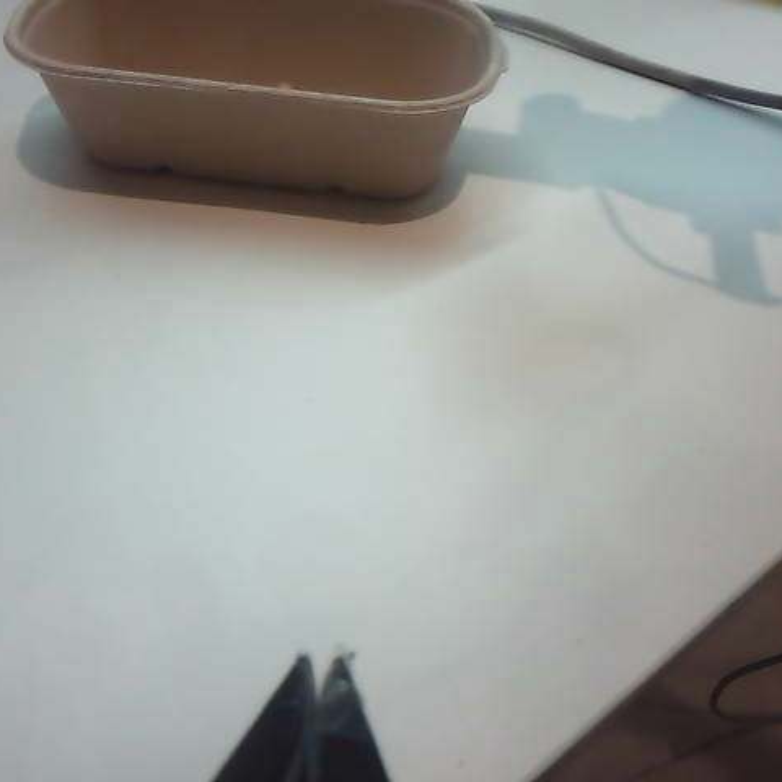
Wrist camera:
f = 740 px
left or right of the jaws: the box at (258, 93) left
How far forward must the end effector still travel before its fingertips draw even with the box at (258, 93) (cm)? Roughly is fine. 22
